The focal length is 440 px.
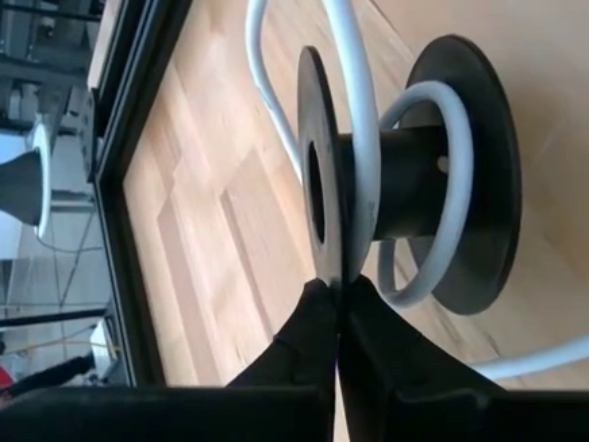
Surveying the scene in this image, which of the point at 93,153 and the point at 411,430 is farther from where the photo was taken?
the point at 93,153

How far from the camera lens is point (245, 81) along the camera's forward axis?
224 millimetres

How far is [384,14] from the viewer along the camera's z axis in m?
0.15

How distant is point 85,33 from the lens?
2.13 m

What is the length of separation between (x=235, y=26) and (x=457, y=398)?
22.9cm

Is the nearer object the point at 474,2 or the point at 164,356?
the point at 474,2

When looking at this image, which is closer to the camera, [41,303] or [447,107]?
[447,107]

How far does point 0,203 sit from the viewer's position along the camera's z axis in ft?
4.66

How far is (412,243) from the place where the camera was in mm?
128

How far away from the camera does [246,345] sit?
223 mm

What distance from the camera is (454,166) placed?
96mm

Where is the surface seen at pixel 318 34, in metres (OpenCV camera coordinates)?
(0.010, -0.076, 0.179)

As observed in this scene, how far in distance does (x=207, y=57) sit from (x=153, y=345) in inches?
8.03

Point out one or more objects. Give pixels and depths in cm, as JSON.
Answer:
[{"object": "black spool", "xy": [430, 166], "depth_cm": 10.5}]

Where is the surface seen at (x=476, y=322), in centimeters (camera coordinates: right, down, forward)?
(5.2, 2.9, 12.4)

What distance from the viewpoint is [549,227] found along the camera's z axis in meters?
0.11

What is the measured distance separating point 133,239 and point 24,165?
1.33 m

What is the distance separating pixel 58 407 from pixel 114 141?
1.145 feet
